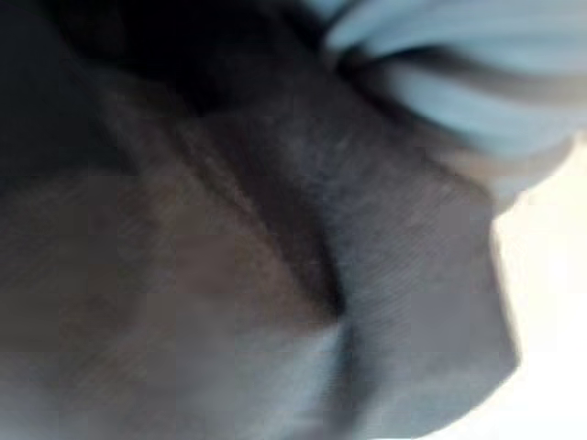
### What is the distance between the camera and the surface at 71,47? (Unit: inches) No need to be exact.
Roughly 3 in.

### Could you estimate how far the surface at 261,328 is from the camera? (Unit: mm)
Roughly 65 mm from the viewpoint.

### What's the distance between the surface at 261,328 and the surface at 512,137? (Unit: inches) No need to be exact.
Somewhere around 3 in.

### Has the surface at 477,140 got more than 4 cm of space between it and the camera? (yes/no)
yes

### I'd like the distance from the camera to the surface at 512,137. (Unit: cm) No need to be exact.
I'd say 7 cm.

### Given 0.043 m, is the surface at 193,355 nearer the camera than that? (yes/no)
no

